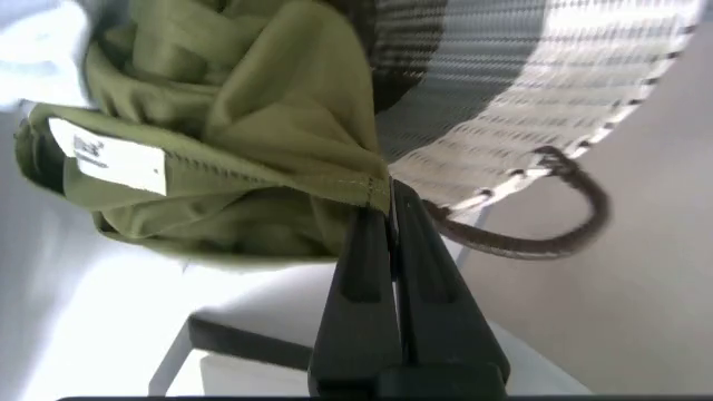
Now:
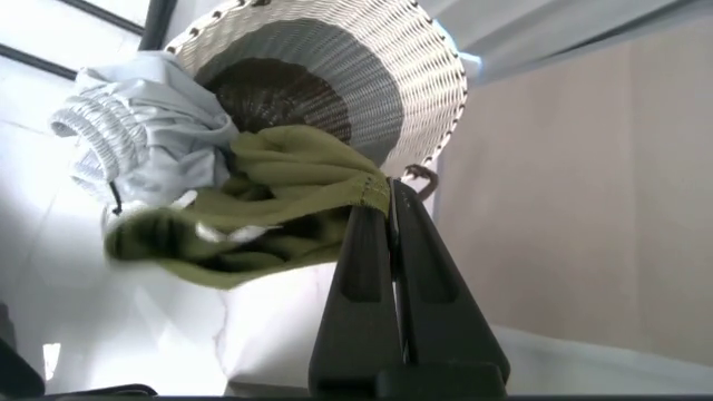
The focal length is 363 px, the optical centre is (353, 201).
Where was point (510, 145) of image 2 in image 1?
[647, 127]
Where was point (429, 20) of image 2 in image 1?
out of view
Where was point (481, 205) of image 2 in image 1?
[568, 194]
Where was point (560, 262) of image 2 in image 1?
[653, 311]
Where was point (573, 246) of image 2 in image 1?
[682, 299]
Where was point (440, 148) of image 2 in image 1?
[610, 128]
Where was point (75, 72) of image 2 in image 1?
out of view
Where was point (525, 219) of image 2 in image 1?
[624, 236]
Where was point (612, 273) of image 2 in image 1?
out of view
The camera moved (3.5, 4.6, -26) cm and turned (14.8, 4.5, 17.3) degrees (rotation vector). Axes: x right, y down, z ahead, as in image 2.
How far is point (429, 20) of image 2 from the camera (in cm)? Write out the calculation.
In image 1: out of view, so can't triangulate
Estimated depth ≈ 60.4 cm
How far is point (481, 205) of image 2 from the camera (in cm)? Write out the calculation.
In image 1: (568, 194)
Lens distortion: small
With the camera's turn undone = (568, 194) rotated by (-14.8, -4.5, -17.3) degrees = (535, 228)
Disparity in x = 535 - 481 = 54 px
Pixels from centre = 535 - 353 = 182 px
Depth = (focal length * move right - pixels from centre * move ahead) / disparity = (363 * 3.5 - 182 * (-26)) / 54 = (1270.5 - (-4732)) / 54 = 6002.5 / 54 = 111.2 cm
